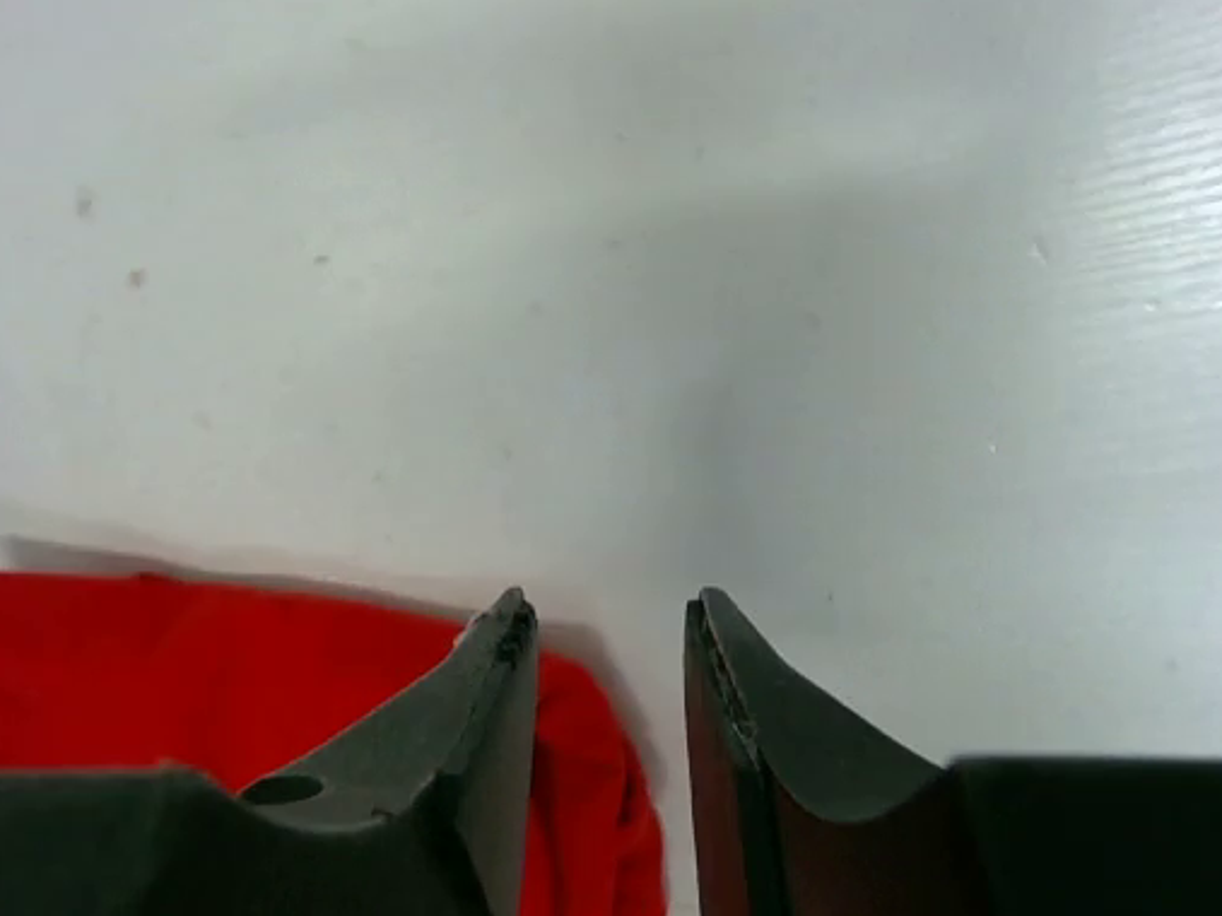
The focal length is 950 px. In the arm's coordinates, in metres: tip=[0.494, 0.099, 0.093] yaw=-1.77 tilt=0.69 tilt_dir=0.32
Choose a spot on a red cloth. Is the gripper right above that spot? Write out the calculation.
Red cloth: pixel (27, 671)
Going straight down, the gripper lands at: (753, 464)
Offset right in the picture ≈ -0.228 m
Offset up in the picture ≈ -0.081 m
Picture right, in the arm's axes = (cos(yaw), sin(yaw)) = (cos(-1.77), sin(-1.77)) = (-0.198, -0.980)
Picture up, in the arm's axes = (-sin(yaw), cos(yaw)) = (0.980, -0.198)
Move = offset right × picture right + offset up × picture up = -0.228 × (-0.198, -0.980) + (-0.081) × (0.980, -0.198) = (-0.034, 0.239) m
Target = tip + move = (0.494, 0.099) + (-0.034, 0.239) = (0.460, 0.338) m
Distance to move = √((-0.034)² + 0.239²) = 0.241 m
Lined up (within 0.02 m)? 0.241 ≥ 0.02, so no
